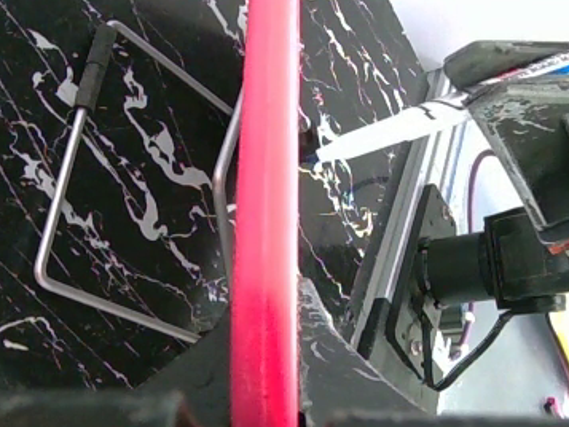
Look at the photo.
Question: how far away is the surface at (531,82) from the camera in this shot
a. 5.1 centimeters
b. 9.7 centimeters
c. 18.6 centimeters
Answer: c. 18.6 centimeters

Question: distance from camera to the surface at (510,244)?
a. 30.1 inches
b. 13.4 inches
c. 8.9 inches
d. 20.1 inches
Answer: d. 20.1 inches

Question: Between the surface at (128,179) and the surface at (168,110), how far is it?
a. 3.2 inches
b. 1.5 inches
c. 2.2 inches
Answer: c. 2.2 inches

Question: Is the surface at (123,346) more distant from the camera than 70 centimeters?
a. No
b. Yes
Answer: a. No

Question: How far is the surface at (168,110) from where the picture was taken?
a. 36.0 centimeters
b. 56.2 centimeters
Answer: a. 36.0 centimeters

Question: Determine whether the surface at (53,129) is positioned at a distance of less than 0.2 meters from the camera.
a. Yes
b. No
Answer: b. No

